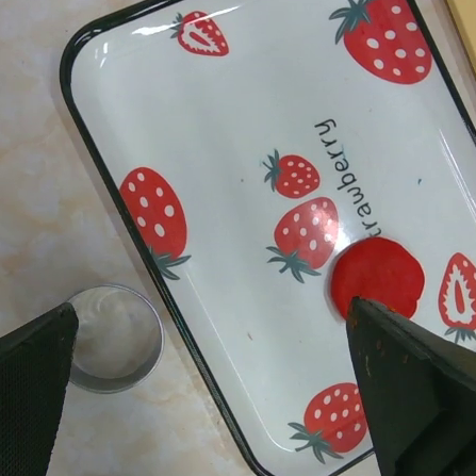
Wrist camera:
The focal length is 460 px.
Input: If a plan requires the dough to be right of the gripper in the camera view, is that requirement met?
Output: yes
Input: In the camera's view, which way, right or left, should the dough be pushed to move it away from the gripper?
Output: right
